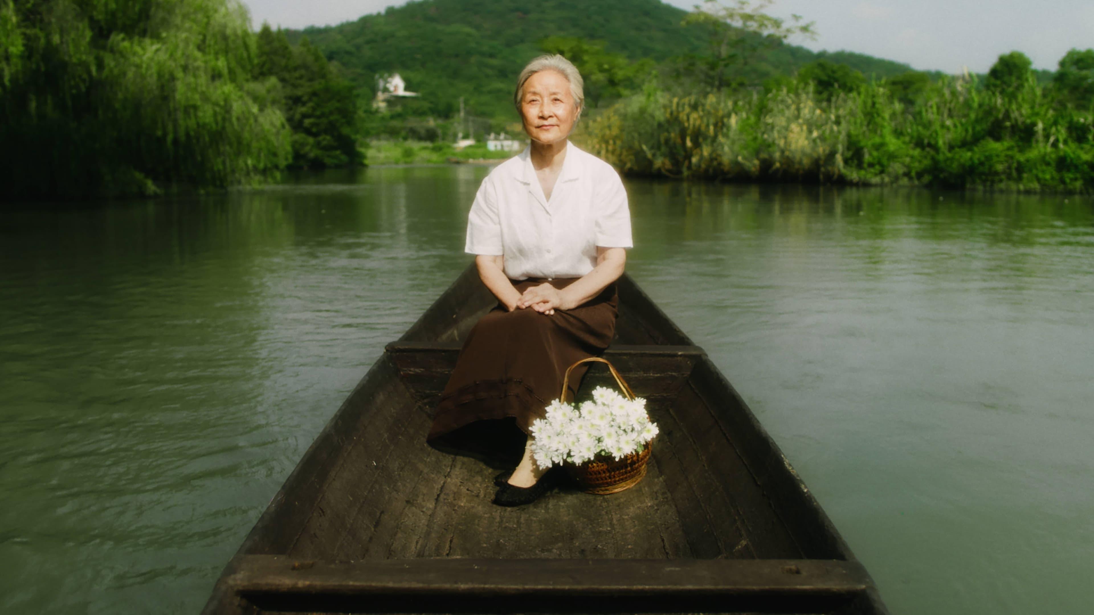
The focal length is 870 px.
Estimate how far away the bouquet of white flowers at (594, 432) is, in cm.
271.5
